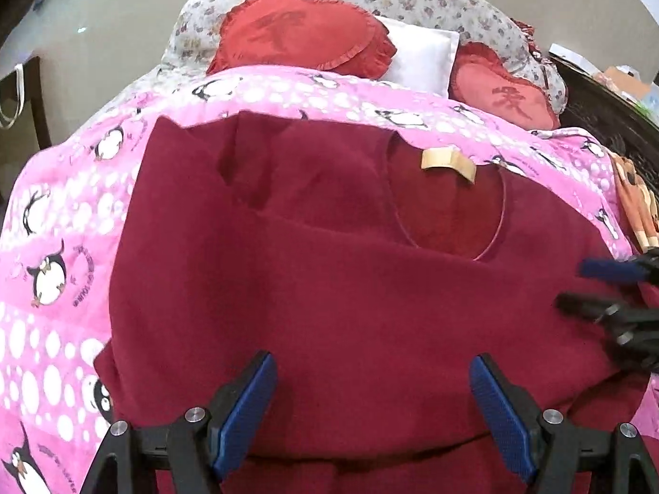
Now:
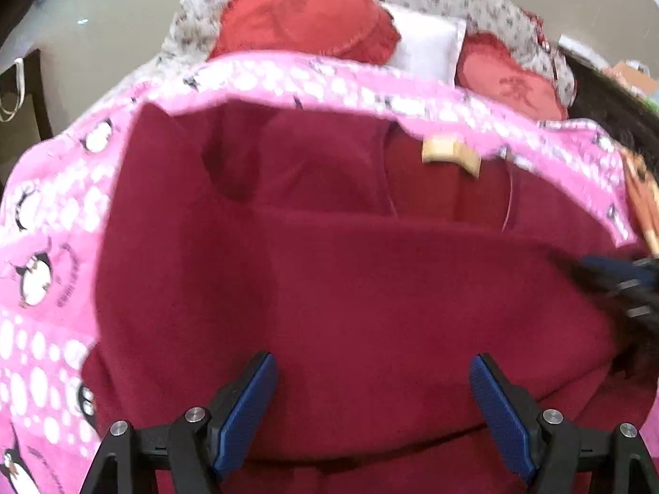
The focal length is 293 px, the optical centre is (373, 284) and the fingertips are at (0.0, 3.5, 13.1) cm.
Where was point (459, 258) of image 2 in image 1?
[458, 264]
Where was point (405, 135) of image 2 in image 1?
[406, 145]
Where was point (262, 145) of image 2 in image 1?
[273, 156]
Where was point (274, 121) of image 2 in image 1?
[285, 132]
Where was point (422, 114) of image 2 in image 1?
[420, 125]
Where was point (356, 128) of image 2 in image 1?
[360, 139]
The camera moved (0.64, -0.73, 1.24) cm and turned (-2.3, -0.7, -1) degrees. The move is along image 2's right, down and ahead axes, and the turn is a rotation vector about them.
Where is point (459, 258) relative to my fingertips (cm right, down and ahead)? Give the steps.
Match in image 1: (458, 264)
Lens distortion: small
Corrected for the turn = (458, 264) rotated by (2.3, 0.7, 1) degrees = (463, 254)
Shift in x = 463 - 459 = 4 px, too small to triangulate
Depth by eye: about 15.4 cm
Right of the camera: about 4.7 cm
Down from the camera: about -1.4 cm
Offset = (right, down, depth) - fingertips = (4.7, -1.4, 15.4) - (0.0, 3.5, 13.1) = (4.7, -4.9, 2.3) cm
Between the fingers? no
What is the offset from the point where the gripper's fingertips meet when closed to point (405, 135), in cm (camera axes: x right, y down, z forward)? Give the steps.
Match in image 1: (406, 145)
Lens distortion: too large to triangulate
Depth by eye: about 19.1 cm
Right of the camera: about 2.3 cm
Down from the camera: about -10.8 cm
Offset = (right, down, depth) - fingertips = (2.3, -10.8, 19.1) - (0.0, 3.5, 13.1) = (2.3, -14.3, 6.0) cm
Between the fingers? no
